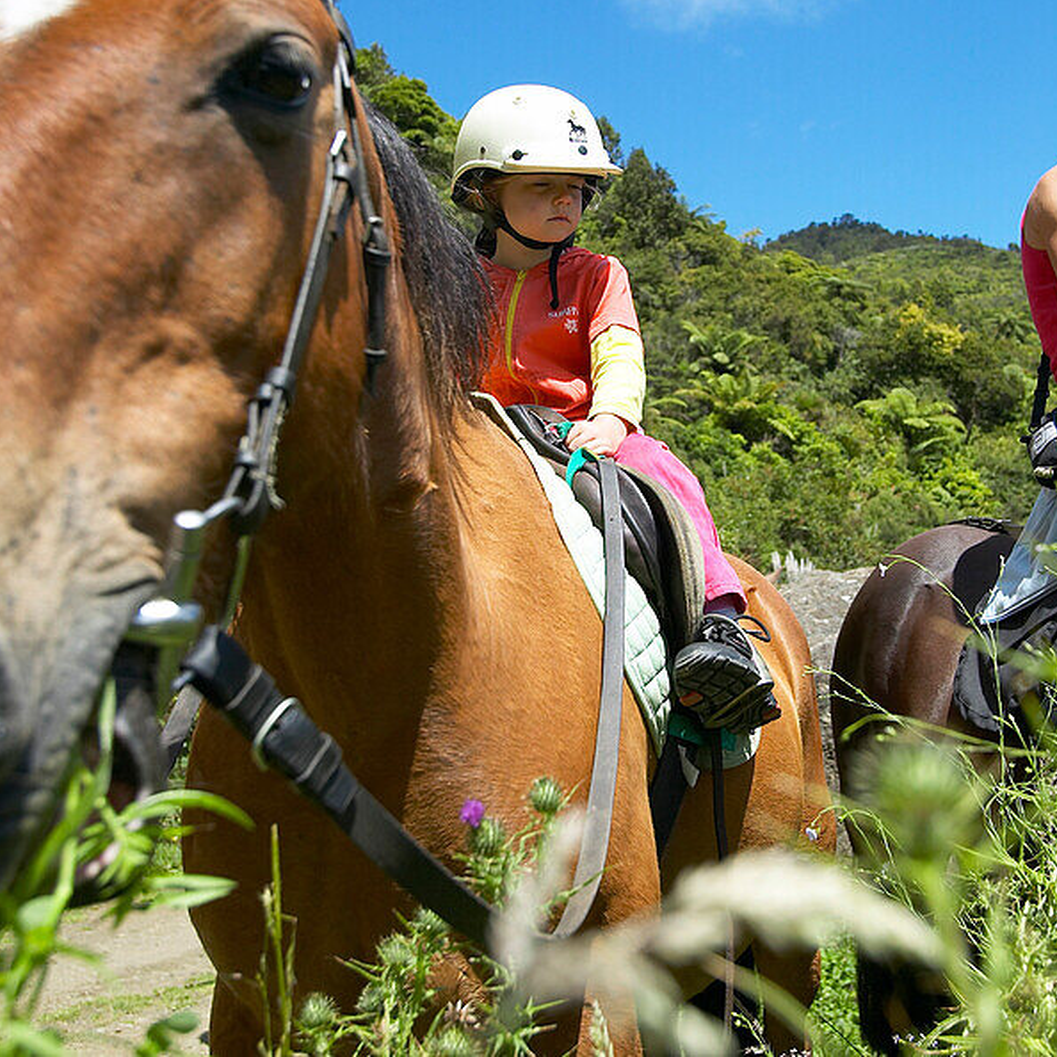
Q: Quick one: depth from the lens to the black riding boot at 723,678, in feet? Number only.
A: 5.4
